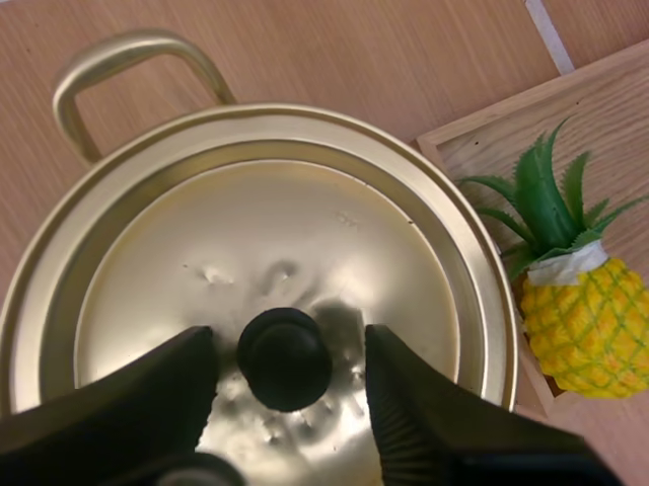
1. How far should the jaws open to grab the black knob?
Best guess: 0.024 metres.
